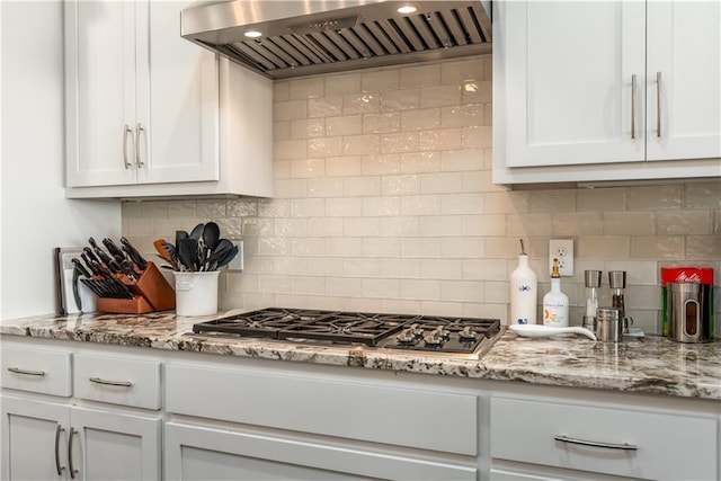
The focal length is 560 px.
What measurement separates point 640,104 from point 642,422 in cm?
83

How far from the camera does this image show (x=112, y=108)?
2.24m

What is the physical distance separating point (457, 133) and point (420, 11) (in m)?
0.53

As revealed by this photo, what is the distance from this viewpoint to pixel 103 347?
1.85 metres

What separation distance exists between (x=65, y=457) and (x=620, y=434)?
1739 millimetres

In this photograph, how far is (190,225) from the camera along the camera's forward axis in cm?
246

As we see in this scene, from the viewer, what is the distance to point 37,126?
7.36 feet

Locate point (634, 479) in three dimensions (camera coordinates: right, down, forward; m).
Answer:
(0.61, 0.53, 1.25)

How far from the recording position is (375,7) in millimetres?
1584

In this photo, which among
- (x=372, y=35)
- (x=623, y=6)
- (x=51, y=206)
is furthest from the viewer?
(x=51, y=206)

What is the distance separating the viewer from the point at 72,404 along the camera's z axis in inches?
74.4

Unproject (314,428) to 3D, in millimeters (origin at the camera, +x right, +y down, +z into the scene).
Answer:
(-124, 512, 1518)

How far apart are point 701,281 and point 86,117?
7.61 ft

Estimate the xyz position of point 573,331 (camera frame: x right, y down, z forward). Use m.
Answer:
(0.64, 0.28, 1.68)

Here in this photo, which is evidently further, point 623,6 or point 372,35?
point 372,35

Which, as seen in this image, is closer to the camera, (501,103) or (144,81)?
(501,103)

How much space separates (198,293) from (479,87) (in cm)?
130

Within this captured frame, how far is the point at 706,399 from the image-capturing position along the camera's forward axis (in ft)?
3.90

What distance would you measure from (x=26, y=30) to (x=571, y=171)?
2106 millimetres

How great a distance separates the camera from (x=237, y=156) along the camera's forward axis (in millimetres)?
2094

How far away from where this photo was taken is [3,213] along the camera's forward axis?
2.10 metres

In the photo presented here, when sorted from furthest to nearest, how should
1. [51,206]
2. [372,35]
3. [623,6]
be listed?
1. [51,206]
2. [372,35]
3. [623,6]

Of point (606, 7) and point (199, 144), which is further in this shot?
point (199, 144)
